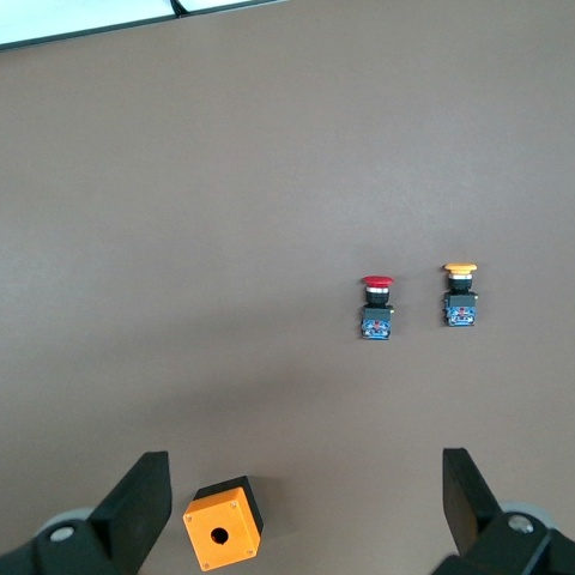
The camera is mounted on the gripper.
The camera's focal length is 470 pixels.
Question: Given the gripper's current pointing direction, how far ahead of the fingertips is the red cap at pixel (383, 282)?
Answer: about 41.8 centimetres

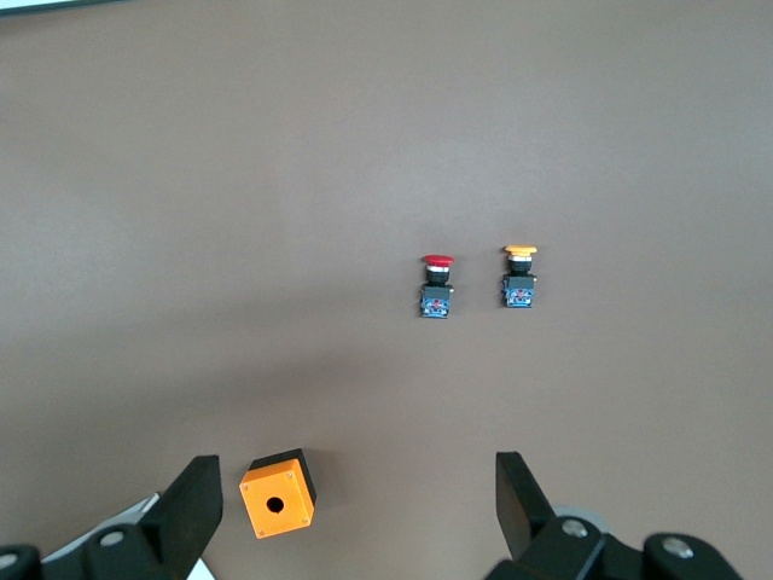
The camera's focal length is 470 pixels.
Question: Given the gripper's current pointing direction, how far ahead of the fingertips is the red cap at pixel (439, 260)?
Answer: about 43.3 centimetres

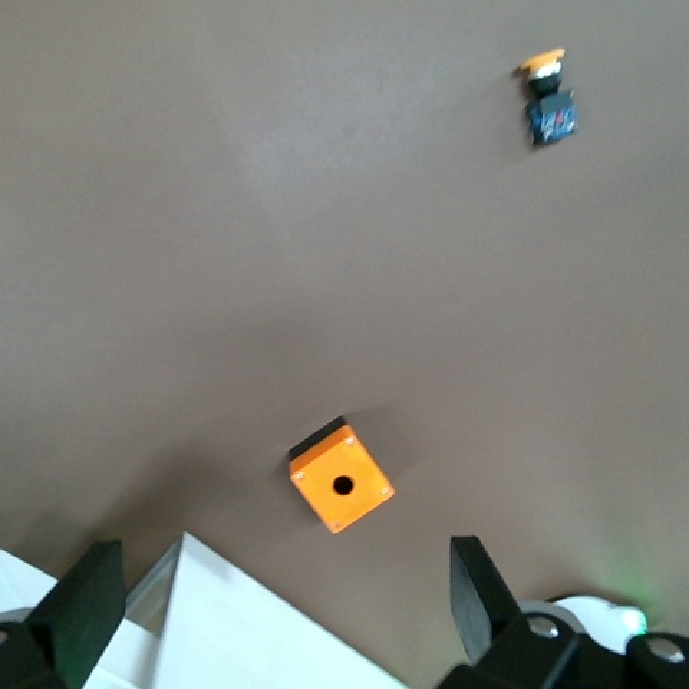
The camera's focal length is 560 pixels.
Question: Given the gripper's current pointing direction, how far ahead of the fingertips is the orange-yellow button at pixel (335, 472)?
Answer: about 36.0 centimetres

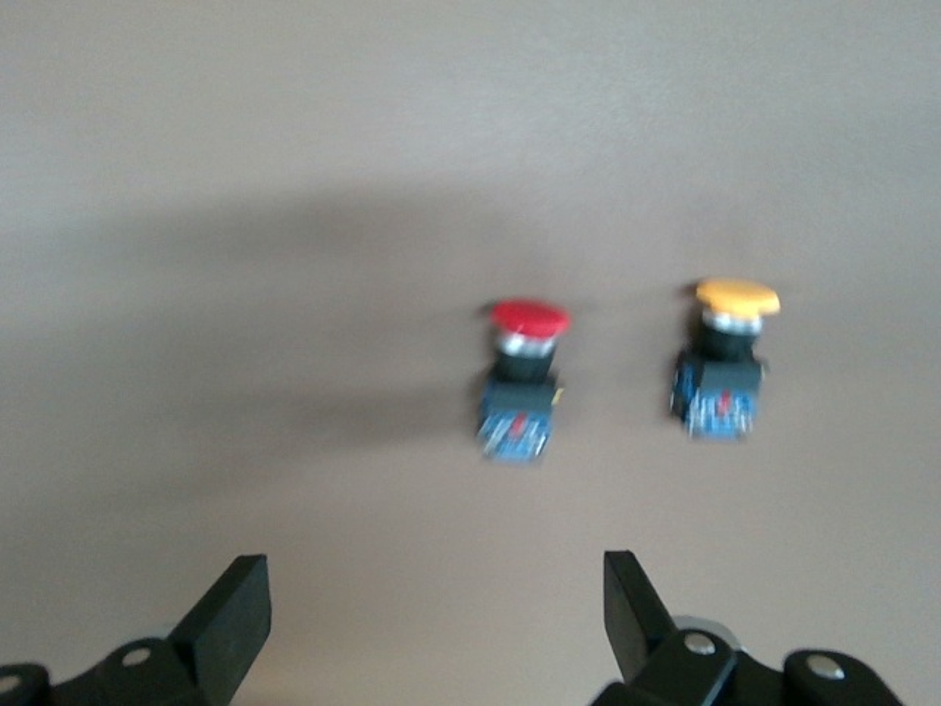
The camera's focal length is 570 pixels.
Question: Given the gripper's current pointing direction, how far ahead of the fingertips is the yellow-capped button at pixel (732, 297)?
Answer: about 12.0 centimetres

